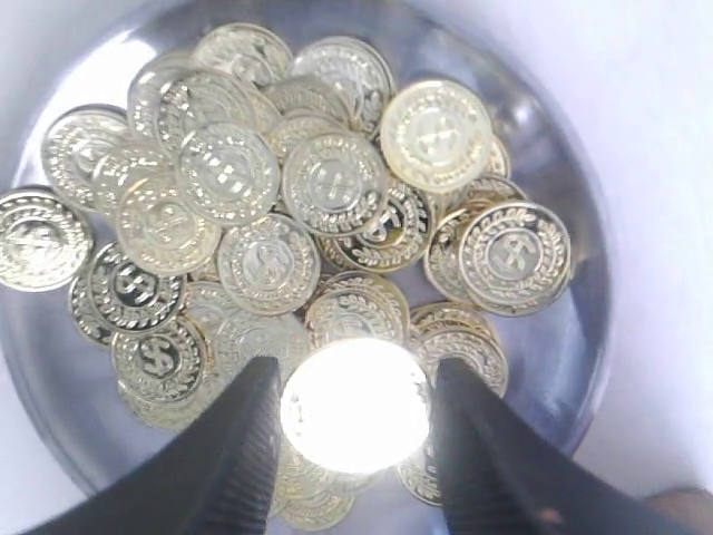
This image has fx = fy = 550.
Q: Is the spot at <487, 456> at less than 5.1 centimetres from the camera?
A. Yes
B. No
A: B
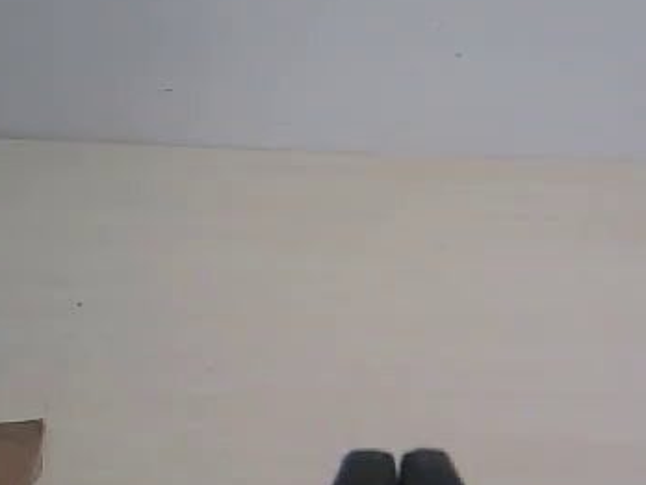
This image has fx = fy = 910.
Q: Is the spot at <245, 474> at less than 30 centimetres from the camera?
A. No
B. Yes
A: A
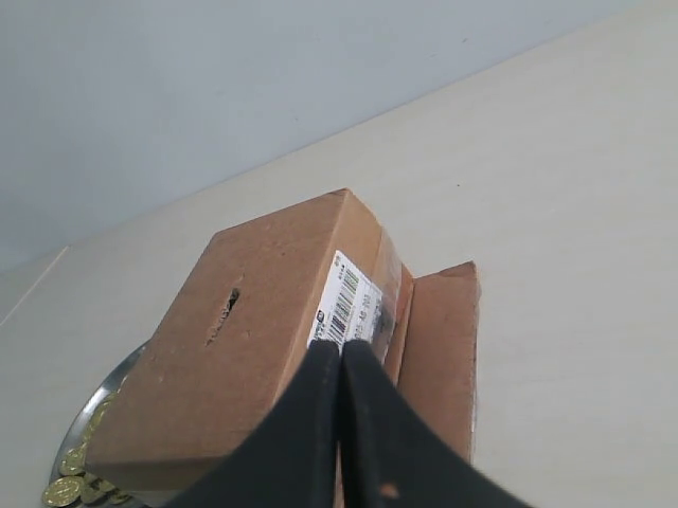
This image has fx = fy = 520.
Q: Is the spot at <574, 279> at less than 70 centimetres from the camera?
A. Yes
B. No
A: A
